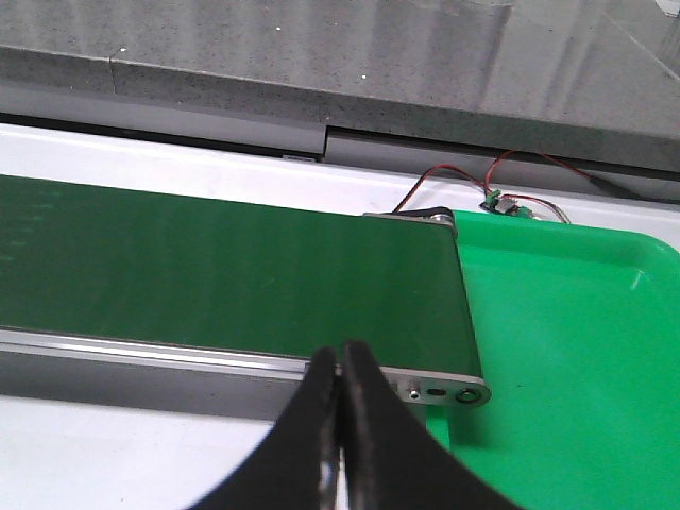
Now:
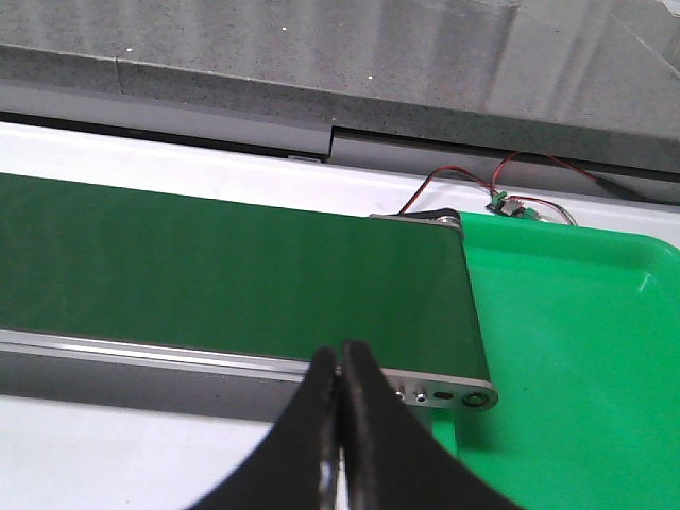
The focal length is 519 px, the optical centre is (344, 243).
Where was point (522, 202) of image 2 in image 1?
[515, 200]
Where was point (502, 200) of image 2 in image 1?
[495, 198]
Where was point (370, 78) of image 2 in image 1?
[363, 77]
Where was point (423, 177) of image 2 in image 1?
[417, 176]
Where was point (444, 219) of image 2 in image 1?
[438, 217]
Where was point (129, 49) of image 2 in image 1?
[122, 49]
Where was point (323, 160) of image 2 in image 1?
[318, 160]
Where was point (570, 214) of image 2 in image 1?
[563, 212]
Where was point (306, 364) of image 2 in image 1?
[305, 363]
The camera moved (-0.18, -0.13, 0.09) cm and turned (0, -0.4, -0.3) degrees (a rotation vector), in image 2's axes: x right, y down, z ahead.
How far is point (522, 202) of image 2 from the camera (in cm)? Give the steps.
Same point in image 1: (515, 200)
Lens distortion: small
With the camera's turn undone = (515, 200) rotated by (0, 0.4, 0.3) degrees = (519, 201)
Disparity in x = 519 - 522 = -3 px, too small to triangulate
Depth: about 55.6 cm
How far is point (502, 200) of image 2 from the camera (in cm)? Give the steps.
Same point in image 1: (495, 198)
Lens distortion: small
With the camera's turn undone = (495, 198) rotated by (0, 0.4, 0.3) degrees = (499, 199)
Disparity in x = 499 - 502 = -3 px, too small to triangulate
Depth: about 54.5 cm
